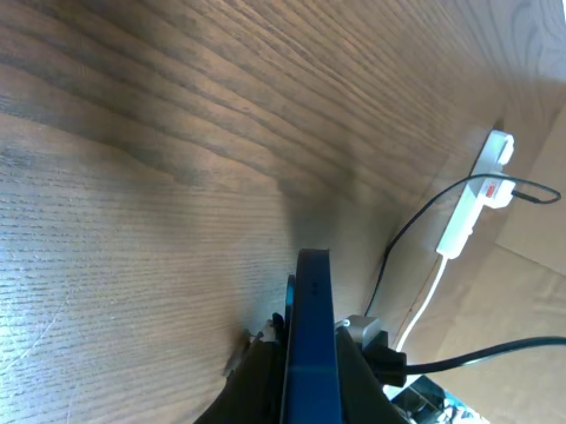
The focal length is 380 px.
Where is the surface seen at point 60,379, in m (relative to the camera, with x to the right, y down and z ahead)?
(-0.120, 0.091, 0.214)

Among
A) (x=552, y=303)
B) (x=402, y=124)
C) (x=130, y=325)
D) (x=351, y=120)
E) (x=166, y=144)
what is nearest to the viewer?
(x=166, y=144)

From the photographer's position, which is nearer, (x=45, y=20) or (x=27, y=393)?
(x=45, y=20)

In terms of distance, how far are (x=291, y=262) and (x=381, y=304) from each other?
25.4cm

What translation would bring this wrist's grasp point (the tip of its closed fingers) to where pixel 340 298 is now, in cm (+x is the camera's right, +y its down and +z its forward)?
(5.8, 6.2, 32.7)

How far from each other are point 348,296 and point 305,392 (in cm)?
38.1

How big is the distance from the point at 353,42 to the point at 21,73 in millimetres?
197

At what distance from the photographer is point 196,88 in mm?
197

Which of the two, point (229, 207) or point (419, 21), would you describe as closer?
point (229, 207)

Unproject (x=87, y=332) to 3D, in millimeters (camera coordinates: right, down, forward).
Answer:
(-105, 65, 213)

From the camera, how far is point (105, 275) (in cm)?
20.6

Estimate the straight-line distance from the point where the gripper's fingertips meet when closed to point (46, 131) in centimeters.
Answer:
13.6

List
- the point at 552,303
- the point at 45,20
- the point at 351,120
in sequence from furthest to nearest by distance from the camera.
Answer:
1. the point at 552,303
2. the point at 351,120
3. the point at 45,20

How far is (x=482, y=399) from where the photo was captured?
884mm

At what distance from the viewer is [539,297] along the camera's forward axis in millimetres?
840

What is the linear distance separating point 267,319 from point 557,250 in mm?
805

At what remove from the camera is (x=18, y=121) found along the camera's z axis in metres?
0.152

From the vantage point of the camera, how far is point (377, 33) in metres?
0.276

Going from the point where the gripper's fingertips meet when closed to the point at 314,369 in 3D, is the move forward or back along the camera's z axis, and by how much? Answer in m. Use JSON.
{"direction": "back", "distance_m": 0.025}

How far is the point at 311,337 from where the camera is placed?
0.077 meters

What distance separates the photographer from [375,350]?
26.8 cm

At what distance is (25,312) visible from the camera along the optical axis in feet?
0.608

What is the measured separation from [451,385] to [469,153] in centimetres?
68.3

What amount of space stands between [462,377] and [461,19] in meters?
0.869

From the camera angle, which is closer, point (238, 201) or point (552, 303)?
point (238, 201)

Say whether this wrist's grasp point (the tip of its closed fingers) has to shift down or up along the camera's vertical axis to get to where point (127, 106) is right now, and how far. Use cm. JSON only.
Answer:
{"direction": "up", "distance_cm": 8.1}

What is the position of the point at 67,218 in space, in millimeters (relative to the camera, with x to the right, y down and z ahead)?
(-97, 3, 180)
